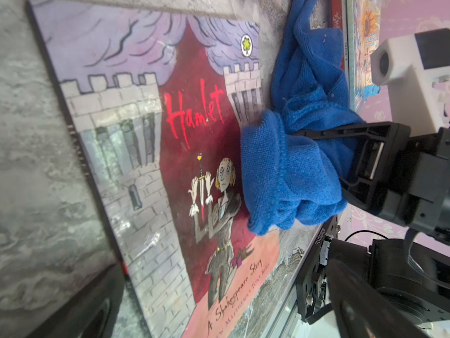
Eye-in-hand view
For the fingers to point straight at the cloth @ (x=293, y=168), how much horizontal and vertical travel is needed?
Translate 0.047 meters right and 0.013 meters up.
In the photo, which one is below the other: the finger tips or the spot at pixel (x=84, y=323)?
The spot at pixel (x=84, y=323) appears below the finger tips in the photo.
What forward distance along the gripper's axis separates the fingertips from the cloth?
It's 0.064 meters.
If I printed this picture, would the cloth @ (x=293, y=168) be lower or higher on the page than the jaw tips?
The cloth @ (x=293, y=168) is higher in the picture.
